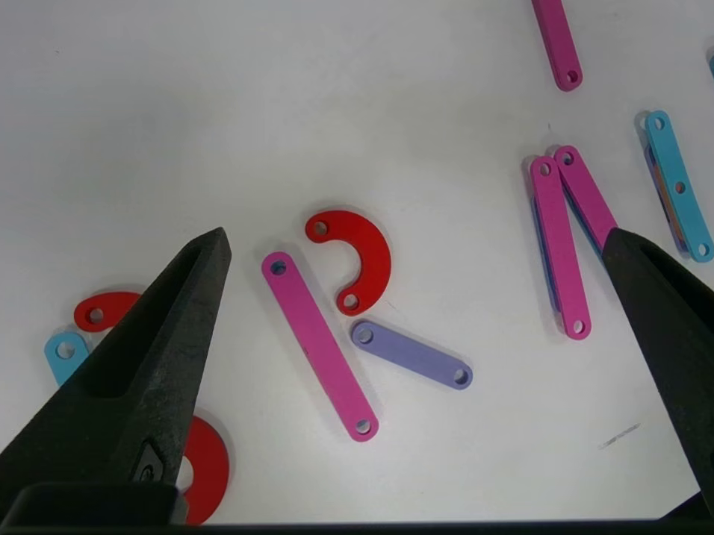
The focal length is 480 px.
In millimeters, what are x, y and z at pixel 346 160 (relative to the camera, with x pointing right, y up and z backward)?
(-6, 70, -313)

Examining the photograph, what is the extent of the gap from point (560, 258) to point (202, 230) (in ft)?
0.775

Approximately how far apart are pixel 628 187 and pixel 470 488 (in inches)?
9.68

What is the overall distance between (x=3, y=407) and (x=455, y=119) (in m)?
0.324

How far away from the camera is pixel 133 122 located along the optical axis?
293 mm

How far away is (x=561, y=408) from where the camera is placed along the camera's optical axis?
1.104 feet

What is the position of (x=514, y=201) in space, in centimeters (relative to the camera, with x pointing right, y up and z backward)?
(11.1, 4.7, -33.2)

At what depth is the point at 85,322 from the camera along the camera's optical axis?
279mm

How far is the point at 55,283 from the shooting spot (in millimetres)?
285

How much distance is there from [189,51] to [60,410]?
278 mm

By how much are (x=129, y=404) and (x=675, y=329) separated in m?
0.099

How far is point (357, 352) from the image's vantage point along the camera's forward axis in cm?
31.3

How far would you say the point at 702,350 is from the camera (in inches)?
3.24

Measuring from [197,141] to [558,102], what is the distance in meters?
0.249

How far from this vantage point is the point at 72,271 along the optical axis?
0.286m

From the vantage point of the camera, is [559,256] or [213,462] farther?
[559,256]

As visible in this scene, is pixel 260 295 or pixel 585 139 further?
pixel 585 139

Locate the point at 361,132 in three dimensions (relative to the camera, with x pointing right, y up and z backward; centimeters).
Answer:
(0.3, 8.8, -31.4)

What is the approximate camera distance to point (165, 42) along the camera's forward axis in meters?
0.296

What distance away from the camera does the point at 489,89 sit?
1.081 ft

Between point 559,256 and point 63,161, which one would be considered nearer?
point 63,161
